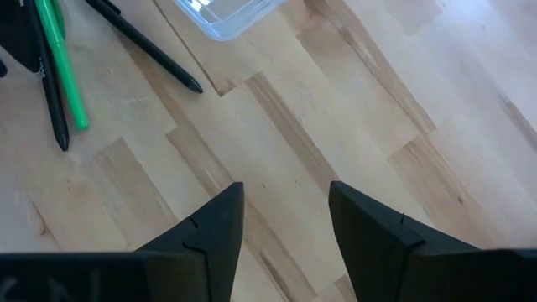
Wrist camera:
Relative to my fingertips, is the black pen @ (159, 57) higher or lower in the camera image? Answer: Higher
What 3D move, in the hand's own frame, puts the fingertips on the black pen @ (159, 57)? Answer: 10.4 centimeters to the left / 4.8 centimeters up / 15.3 centimeters forward
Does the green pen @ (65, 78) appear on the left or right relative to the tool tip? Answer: Left
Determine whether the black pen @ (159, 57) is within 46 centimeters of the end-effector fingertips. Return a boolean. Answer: True
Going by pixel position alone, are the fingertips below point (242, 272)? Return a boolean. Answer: False
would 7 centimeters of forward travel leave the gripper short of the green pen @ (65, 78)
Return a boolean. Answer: True
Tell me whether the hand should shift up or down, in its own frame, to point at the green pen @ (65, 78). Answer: Up
